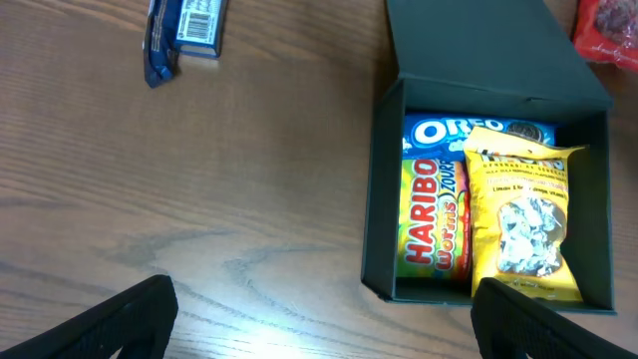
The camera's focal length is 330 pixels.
**Question:** If a horizontal line sweeps up the photo from its bottom edge, which would it touch first, the dark blue packet at (162, 21) or the blue Oreo packet at (435, 133)?
A) the blue Oreo packet
B) the dark blue packet
**Answer:** A

**Question:** Is the yellow candy packet at (516, 168) in the direction the gripper goes when it moves left in the camera image?
A) yes
B) no
**Answer:** B

**Question:** Cropping steadily from the right border, which object starts losing pixels first: the dark blue packet at (162, 21) or the yellow candy packet at (516, 168)?
A) the dark blue packet
B) the yellow candy packet
**Answer:** B

**Question:** Suppose a straight sweep across the picture passes the blue Oreo packet at (435, 133) and then the dark blue packet at (162, 21). Does it end on the right or left side?
A) right
B) left
**Answer:** B

